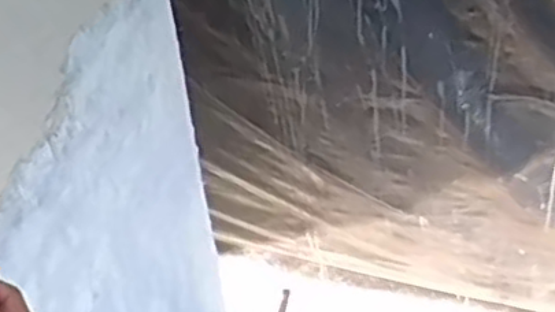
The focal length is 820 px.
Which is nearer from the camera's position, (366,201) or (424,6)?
(424,6)

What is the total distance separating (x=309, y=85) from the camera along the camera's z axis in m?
1.186

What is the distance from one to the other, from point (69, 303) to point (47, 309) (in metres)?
0.034

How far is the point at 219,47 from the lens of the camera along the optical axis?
1.173 metres

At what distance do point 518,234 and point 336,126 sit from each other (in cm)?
38.6

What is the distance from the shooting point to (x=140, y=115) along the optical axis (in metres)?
0.903

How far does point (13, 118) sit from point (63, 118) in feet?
0.267

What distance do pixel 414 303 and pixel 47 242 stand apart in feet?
3.731

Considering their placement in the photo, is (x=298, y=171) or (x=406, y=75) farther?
(x=298, y=171)

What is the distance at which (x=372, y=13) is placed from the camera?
1050 mm

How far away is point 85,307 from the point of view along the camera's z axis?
0.835 m

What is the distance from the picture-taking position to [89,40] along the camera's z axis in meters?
0.785

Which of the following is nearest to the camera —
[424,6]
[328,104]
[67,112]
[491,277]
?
[67,112]

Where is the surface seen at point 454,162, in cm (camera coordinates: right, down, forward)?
(27.5, 0.9, 127.0)

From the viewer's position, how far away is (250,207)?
155.5 centimetres

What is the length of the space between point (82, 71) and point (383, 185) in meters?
0.697

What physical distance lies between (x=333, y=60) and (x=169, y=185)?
29.1 cm

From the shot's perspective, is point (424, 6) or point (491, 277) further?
point (491, 277)

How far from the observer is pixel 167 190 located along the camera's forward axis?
1026 millimetres

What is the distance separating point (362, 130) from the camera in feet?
4.098

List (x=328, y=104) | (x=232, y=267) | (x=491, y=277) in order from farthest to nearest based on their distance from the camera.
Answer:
(x=232, y=267) > (x=491, y=277) > (x=328, y=104)

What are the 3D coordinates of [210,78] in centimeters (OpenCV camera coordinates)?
(-10.1, -11.7, 123.3)

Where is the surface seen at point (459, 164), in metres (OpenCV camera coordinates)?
(0.284, 0.014, 1.273)
